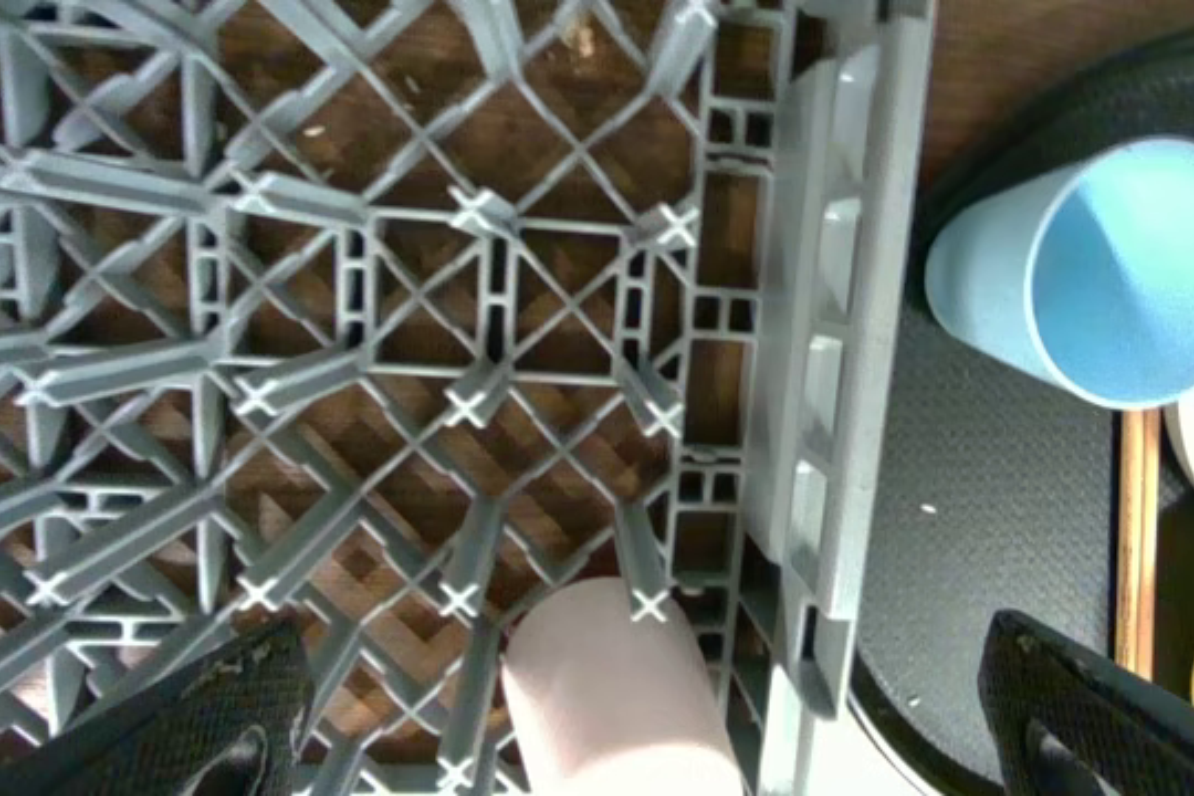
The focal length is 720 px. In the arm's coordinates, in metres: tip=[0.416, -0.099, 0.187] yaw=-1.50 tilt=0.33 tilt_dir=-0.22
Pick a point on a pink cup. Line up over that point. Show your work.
Pink cup: pixel (604, 690)
Where the gripper would land: (602, 421)
Gap right in the image ~ -0.001 m
Gap up in the image ~ -0.071 m
Image right, in the arm's axes = (cos(yaw), sin(yaw)) = (cos(-1.50), sin(-1.50)) = (0.071, -0.997)
Image up, in the arm's axes = (-sin(yaw), cos(yaw)) = (0.997, 0.071)
Move = gap right * image right + gap up * image up = -0.001 * (0.071, -0.997) + (-0.071) * (0.997, 0.071) = (-0.071, -0.004) m
New position = tip + move = (0.416, -0.099) + (-0.071, -0.004) = (0.345, -0.103) m
Length of the move = sqrt((-0.071)**2 + (-0.004)**2) = 0.071 m
Lined up already (within 0.02 m)? 0.071 >= 0.02, so no
